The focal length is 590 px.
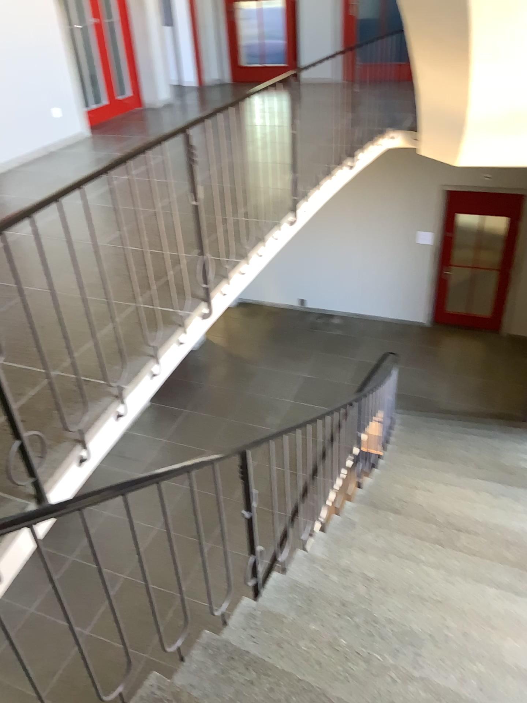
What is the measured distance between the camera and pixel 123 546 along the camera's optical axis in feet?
5.72

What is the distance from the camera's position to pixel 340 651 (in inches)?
95.1

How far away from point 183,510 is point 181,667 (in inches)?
24.1

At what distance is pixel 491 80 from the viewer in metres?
3.53

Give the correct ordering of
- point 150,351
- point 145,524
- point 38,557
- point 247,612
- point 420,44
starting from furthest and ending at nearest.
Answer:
1. point 420,44
2. point 150,351
3. point 247,612
4. point 145,524
5. point 38,557

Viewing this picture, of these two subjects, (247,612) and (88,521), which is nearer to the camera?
(88,521)

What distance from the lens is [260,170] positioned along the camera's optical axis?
3.87 metres

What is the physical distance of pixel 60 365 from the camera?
102 inches

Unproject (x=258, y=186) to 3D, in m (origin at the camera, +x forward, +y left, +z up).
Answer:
(3.82, 0.03, 1.03)

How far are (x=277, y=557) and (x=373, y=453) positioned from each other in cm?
182

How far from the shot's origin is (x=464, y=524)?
4.05 m

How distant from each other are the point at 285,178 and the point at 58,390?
7.48 ft

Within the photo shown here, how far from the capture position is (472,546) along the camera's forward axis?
12.1ft

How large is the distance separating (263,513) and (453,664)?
0.99 meters

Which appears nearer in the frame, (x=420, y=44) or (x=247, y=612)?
(x=247, y=612)

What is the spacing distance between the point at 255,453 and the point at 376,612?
98 cm

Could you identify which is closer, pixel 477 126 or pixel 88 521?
pixel 88 521

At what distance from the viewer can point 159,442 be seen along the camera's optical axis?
2.69 metres

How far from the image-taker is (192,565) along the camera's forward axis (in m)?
2.11

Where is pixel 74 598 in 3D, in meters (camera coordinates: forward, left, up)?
(1.57, 0.51, -0.68)

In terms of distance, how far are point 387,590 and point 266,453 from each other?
3.35ft

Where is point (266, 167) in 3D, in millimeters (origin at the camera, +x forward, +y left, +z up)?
(3914, -27, 1180)

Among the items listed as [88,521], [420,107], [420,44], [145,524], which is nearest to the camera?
[88,521]
